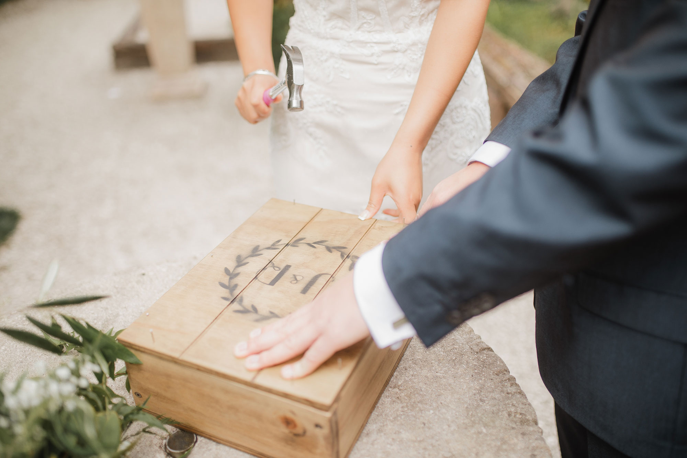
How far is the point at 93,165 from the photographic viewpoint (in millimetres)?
3385

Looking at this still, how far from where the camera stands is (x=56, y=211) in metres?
2.94

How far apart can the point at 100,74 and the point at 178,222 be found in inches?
111

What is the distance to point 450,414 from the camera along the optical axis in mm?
863

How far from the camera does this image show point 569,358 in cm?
69

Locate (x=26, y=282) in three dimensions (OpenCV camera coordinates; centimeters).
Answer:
(-162, 27, 240)

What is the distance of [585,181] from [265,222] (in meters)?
0.71

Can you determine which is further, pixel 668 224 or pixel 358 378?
pixel 358 378

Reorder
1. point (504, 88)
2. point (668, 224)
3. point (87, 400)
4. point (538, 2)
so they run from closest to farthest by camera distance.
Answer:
point (668, 224) < point (87, 400) < point (504, 88) < point (538, 2)

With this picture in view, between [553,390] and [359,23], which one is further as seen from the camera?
[359,23]

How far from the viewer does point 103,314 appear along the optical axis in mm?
1094

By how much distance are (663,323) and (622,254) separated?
9cm

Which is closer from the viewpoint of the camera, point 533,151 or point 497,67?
point 533,151

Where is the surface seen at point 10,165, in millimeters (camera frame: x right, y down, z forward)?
(-2371, -452, 3346)

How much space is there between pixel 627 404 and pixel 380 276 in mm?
387

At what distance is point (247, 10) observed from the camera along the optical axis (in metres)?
1.24

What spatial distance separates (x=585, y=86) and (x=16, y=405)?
0.78 metres

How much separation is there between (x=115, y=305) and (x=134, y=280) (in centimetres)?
10

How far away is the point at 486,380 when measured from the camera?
0.94 meters

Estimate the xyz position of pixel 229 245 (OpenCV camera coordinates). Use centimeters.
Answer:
(-23, 3, 95)

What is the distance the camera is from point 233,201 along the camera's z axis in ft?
9.96

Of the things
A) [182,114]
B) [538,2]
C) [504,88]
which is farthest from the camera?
[538,2]

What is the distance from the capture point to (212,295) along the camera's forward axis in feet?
2.67
